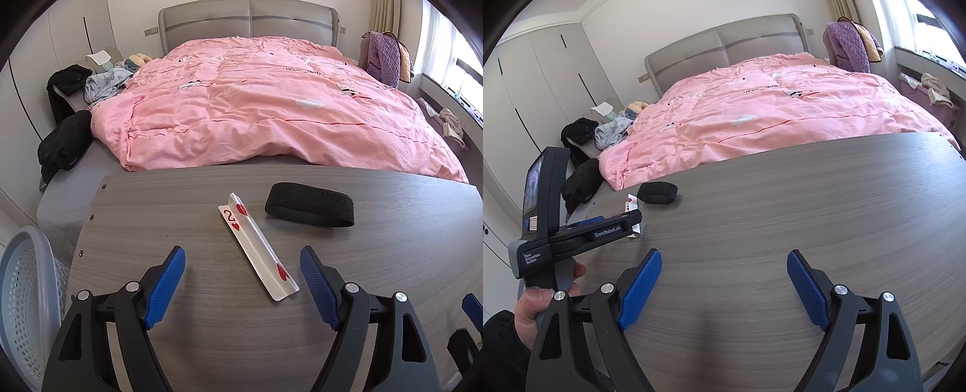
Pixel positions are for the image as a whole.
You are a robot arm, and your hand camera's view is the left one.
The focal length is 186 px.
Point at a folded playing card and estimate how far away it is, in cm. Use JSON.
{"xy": [256, 245], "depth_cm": 12.2}
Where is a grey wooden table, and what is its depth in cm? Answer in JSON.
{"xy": [211, 331], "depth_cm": 10.2}
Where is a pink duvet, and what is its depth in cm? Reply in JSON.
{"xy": [271, 105], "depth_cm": 40.7}
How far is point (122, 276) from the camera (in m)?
0.122
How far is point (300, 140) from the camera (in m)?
0.339
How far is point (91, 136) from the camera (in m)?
0.480
